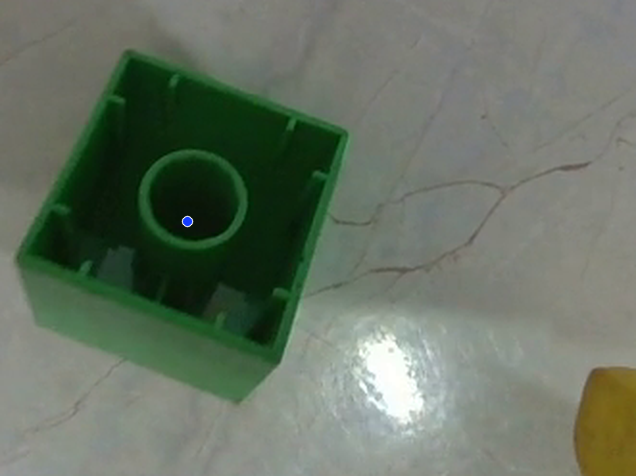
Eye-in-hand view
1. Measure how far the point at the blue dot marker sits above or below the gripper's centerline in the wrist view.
On the wrist cam picture, the point at the blue dot marker is away from where the fingers aim, vertically, by 1.3 cm up.
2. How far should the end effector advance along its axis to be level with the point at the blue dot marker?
The point at the blue dot marker lies ahead of the gripper tips, along the gripper axis, by 2.3 cm.
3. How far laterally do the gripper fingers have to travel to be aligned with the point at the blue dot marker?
In the left-right direction, the point at the blue dot marker is displaced from the claw by 0.7 cm left.
